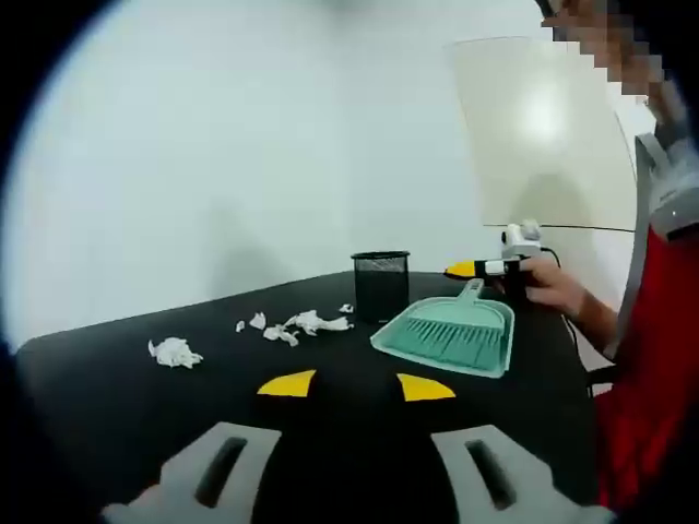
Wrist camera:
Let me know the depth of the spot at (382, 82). That's 75.2 centimetres.
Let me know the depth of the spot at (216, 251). That's 52.5 centimetres.
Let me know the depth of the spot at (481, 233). That's 65.0 centimetres.
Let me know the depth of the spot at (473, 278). That's 34.9 centimetres.
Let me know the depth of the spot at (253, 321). That's 32.4 centimetres.
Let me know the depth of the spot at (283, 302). That's 46.0 centimetres.
